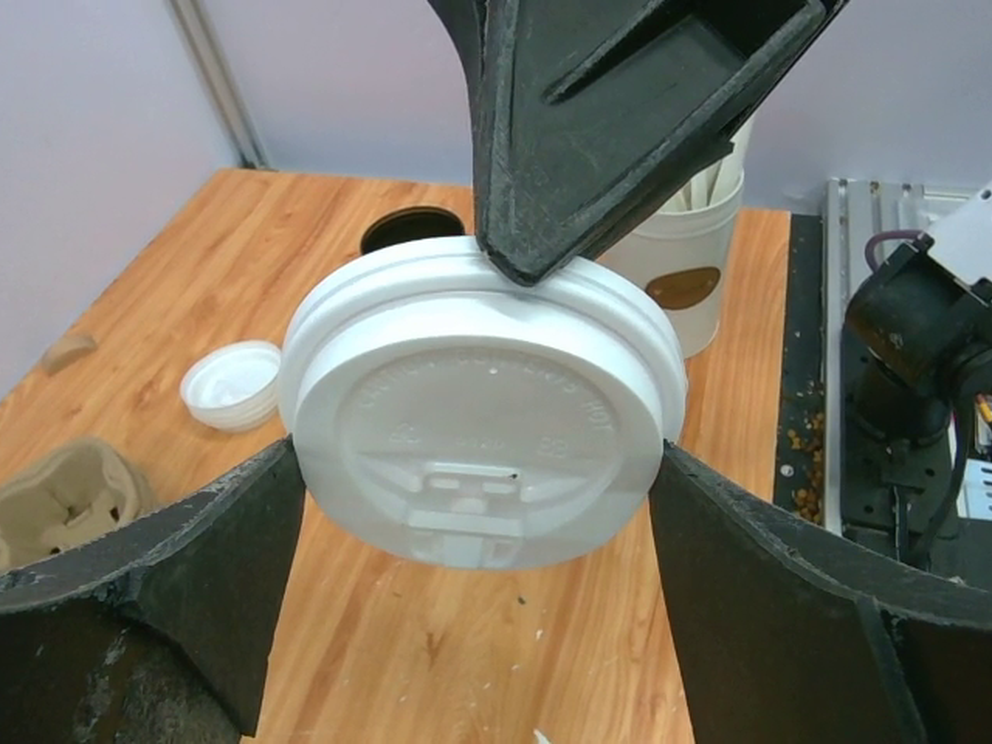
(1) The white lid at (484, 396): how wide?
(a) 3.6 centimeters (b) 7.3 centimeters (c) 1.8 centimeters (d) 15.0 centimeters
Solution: b
